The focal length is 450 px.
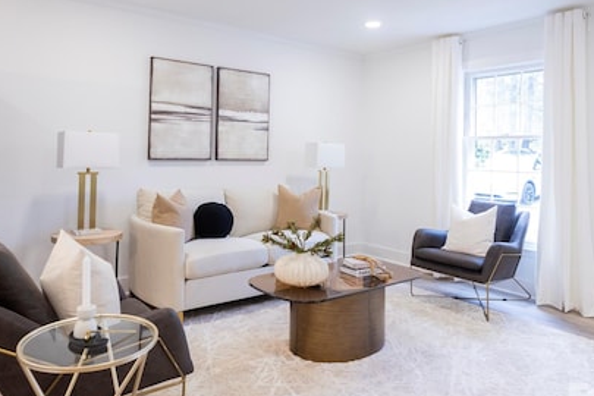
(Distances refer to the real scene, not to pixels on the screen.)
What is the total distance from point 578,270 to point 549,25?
2.21 meters

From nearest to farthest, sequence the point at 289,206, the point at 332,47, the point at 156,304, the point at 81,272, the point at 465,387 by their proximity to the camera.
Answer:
the point at 81,272 < the point at 465,387 < the point at 156,304 < the point at 289,206 < the point at 332,47

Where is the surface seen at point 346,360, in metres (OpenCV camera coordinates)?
(0.30, 1.02, 3.05)

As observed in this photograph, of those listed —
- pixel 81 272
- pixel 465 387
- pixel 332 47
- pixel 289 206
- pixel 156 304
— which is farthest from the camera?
pixel 332 47

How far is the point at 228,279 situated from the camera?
3791 mm

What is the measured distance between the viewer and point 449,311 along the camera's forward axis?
411 centimetres

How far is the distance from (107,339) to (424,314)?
290 centimetres

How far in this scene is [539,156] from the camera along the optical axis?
476 cm

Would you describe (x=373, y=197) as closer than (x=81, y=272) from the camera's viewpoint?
No

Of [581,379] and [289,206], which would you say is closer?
[581,379]

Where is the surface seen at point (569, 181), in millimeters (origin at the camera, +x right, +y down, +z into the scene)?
(2392, -171, 4306)

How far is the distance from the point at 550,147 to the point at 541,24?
3.98ft

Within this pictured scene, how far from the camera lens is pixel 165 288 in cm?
351

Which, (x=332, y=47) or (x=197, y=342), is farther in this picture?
(x=332, y=47)

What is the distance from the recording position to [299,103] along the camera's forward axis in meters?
5.42

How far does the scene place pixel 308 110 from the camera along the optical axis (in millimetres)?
5522

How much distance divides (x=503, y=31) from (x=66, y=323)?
482 centimetres

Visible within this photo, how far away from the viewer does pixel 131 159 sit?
4.09m

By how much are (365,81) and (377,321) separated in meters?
3.77

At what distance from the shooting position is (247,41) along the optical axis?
4829mm

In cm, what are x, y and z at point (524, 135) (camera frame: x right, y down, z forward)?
(227, -65, 482)

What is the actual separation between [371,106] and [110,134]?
3.63 m

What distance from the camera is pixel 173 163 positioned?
4.39m
